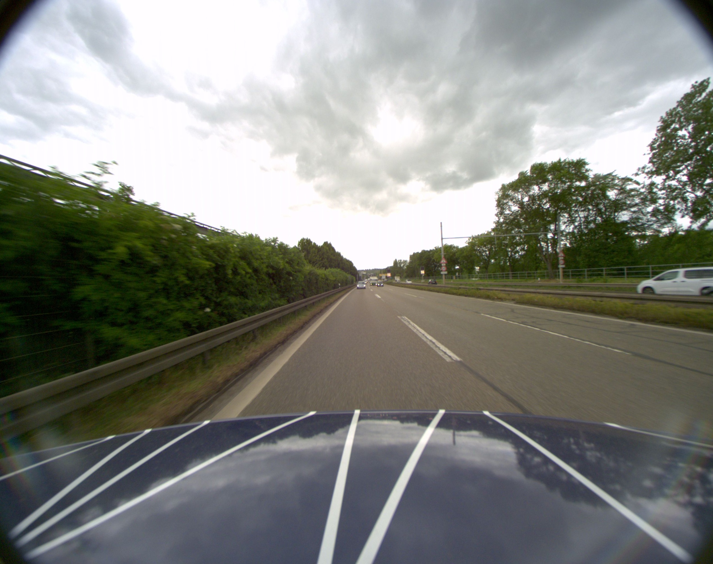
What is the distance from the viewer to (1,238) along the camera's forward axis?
2.26m

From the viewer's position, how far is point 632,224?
93.5 ft

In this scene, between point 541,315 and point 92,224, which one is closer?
point 92,224

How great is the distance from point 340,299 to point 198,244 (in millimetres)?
17065

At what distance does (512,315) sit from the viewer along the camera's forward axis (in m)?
10.0

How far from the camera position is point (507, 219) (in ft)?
113

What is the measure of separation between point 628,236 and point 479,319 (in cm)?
3291

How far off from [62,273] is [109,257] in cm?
47

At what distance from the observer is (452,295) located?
21599 mm

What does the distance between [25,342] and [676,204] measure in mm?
40483

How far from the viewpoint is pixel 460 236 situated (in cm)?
2948

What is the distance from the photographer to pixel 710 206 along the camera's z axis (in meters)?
21.9

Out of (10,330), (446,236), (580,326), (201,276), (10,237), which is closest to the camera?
(10,237)

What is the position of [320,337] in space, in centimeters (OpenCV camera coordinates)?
(-113, 159, 756)

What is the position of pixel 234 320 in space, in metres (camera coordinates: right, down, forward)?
(-3.06, 0.89, 6.19)

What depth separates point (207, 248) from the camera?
5.74 meters

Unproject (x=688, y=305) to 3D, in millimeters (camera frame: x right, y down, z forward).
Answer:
(9689, 595, 7337)

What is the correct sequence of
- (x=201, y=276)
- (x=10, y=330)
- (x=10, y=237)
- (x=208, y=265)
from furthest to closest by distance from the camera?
(x=208, y=265)
(x=201, y=276)
(x=10, y=330)
(x=10, y=237)

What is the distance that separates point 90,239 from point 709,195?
1454 inches

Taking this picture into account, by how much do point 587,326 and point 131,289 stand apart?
1119 cm

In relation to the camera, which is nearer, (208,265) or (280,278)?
(208,265)

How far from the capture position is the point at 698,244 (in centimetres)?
2623

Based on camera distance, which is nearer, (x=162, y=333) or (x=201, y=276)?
(x=162, y=333)
